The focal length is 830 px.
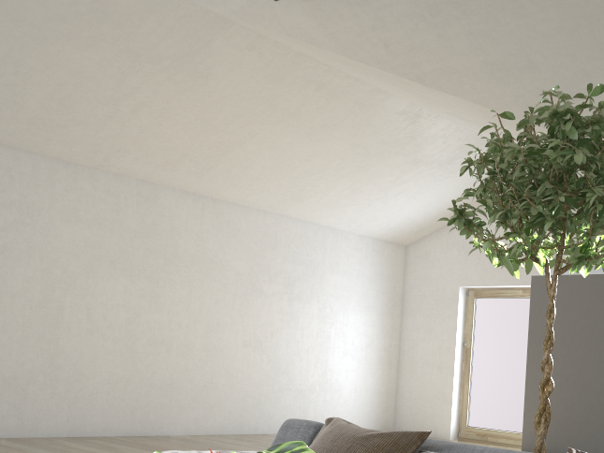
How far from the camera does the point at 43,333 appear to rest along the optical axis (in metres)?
8.16

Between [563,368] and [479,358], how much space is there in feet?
5.29

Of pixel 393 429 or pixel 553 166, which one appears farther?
pixel 393 429

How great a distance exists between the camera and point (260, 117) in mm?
8477

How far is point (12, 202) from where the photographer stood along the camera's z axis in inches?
317

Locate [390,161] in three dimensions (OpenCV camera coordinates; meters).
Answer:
(1.03, -0.75, 9.88)

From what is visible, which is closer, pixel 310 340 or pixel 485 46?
pixel 485 46

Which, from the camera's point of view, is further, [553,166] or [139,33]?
[139,33]

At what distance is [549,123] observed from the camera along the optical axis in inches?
123

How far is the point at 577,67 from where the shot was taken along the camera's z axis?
5.93 meters

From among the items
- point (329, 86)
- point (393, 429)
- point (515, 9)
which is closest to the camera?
point (515, 9)

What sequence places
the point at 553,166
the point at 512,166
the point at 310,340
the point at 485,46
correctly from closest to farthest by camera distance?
the point at 553,166 < the point at 512,166 < the point at 485,46 < the point at 310,340

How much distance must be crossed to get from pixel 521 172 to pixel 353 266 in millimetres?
8531

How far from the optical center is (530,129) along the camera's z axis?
3201mm

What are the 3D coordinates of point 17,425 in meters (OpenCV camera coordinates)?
(-2.75, 1.92, 7.89)

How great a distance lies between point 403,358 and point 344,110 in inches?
188

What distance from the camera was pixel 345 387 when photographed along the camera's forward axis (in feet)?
37.0

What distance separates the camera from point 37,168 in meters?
8.27

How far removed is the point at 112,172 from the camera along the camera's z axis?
8.88 m

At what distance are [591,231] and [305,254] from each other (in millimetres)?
8057

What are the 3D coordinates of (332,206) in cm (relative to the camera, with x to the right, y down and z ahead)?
(39, -25, 1068)

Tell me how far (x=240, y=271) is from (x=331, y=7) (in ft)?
14.6

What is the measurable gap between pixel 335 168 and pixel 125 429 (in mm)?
3778
